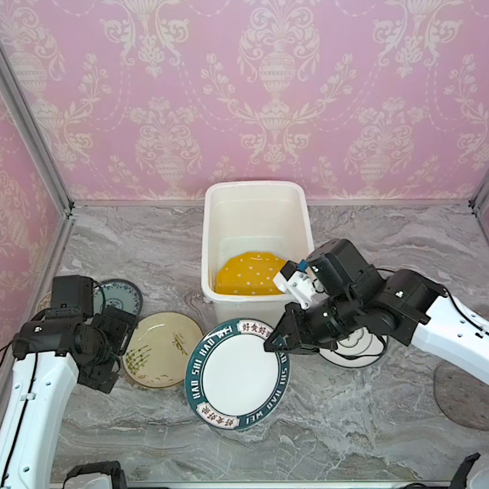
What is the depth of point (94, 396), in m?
0.89
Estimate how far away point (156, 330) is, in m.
0.97
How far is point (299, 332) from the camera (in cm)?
61.5
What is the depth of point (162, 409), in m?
0.87
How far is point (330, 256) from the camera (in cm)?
56.9
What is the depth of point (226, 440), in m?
0.83
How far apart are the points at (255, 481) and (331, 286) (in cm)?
44.1
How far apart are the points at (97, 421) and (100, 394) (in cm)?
5.5
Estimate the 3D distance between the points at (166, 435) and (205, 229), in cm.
42.2
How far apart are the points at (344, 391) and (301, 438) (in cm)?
13.4
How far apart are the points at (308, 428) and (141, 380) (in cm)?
35.1
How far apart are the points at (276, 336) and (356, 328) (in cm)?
14.0
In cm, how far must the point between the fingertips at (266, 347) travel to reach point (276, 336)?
3.0
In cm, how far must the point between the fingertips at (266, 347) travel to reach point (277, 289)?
9.7
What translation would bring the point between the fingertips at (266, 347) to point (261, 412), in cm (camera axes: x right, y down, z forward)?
-1.0, 8.2, -6.5
